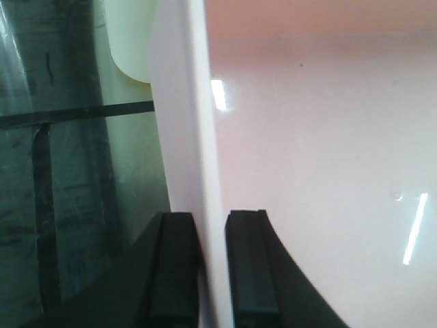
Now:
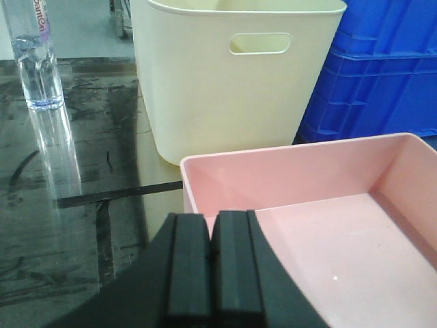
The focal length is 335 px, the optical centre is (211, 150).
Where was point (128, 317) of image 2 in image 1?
on the gripper
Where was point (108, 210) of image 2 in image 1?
[47, 137]
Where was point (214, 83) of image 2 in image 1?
out of view
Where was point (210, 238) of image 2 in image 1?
on the gripper
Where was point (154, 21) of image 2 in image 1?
out of view
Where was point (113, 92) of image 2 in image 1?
out of view
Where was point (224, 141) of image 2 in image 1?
hidden
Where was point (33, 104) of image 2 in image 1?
out of view
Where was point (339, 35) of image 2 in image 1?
out of view
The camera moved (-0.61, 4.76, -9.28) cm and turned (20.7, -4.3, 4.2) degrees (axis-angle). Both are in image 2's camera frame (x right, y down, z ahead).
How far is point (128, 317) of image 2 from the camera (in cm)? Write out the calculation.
Same point in image 1: it moves with the camera, so can't triangulate
Depth ≈ 6.3 cm
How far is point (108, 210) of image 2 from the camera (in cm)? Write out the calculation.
Same point in image 1: (47, 137)
Lens distortion: small
Corrected for the turn = (47, 137) rotated by (-20.7, 4.3, -4.2) degrees = (73, 272)
Parallax in y = 272 - 210 = 62 px
Pixels from centre = 272 - 150 = 122 px
Depth = (focal length * move down - pixels from centre * move ahead) / parallax = (335 * 4.76 - 122 * (-9.28)) / 62 = (1594.6 - (-1132.16)) / 62 = 2726.76 / 62 = 44.0 cm
